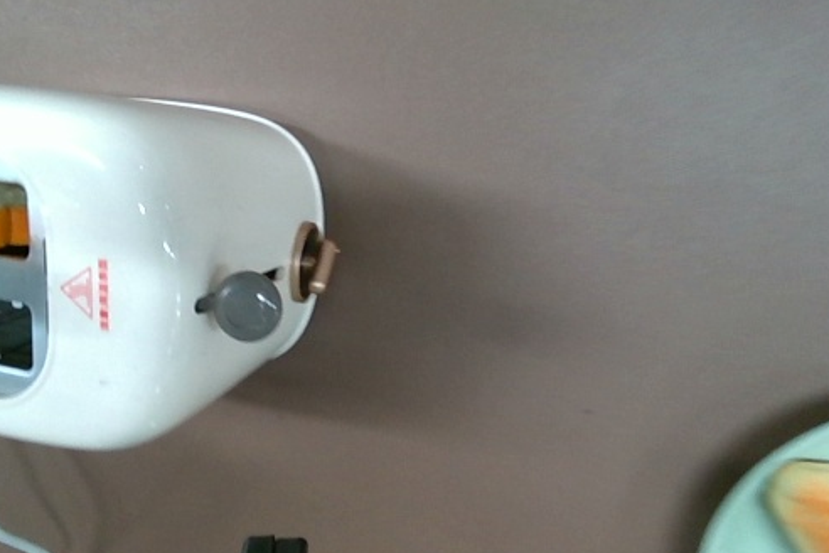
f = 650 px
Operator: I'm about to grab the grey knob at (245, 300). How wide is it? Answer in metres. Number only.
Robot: 0.024
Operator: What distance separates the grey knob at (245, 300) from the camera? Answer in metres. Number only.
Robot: 0.219
